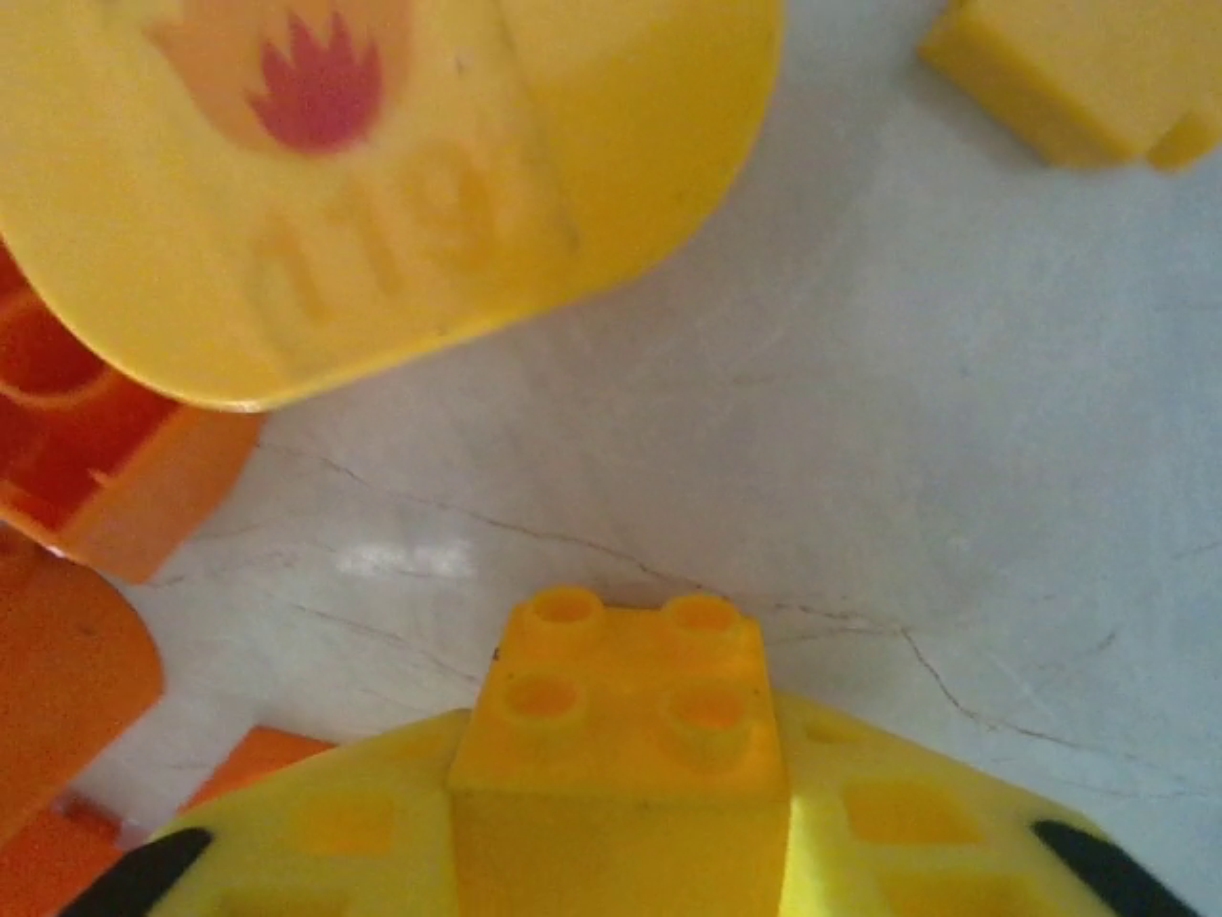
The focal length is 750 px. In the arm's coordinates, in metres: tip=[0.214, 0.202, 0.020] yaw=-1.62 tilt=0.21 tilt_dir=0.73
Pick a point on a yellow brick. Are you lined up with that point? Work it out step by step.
Yellow brick: pixel (621, 784)
Going straight down, the gripper lands at: (614, 744)
Error right in the picture ≈ 0.003 m
Error up in the picture ≈ 0.013 m, after correcting for the viewing angle (in raw pixels, the point is below the landing spot)
Picture right, in the arm's axes = (cos(yaw), sin(yaw)) = (cos(-1.62), sin(-1.62)) = (-0.049, -0.999)
Picture up, in the arm's axes = (-sin(yaw), cos(yaw)) = (0.999, -0.049)
Move = error right · picture right + error up · picture up = 0.003 · (-0.049, -0.999) + 0.013 · (0.999, -0.049) = (0.013, -0.004) m
New position = tip + move = (0.214, 0.202) + (0.013, -0.004) = (0.227, 0.198) m
Distance to move = √(0.013² + (-0.004)²) = 0.014 m
Lined up (within 0.02 m)? 0.014 < 0.02, so yes
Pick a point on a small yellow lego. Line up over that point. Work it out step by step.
Small yellow lego: pixel (1100, 81)
Going straight down, the gripper lands at: (614, 744)
Error right in the picture ≈ 0.041 m
Error up in the picture ≈ 0.071 m
Picture right, in the arm's axes = (cos(yaw), sin(yaw)) = (cos(-1.62), sin(-1.62)) = (-0.049, -0.999)
Picture up, in the arm's axes = (-sin(yaw), cos(yaw)) = (0.999, -0.049)
Move = error right · picture right + error up · picture up = 0.041 · (-0.049, -0.999) + 0.071 · (0.999, -0.049) = (0.069, -0.044) m
New position = tip + move = (0.214, 0.202) + (0.069, -0.044) = (0.283, 0.158) m
Distance to move = √(0.069² + (-0.044)²) = 0.082 m
Lined up before moving (within 0.02 m)? 0.082 ≥ 0.02, so no
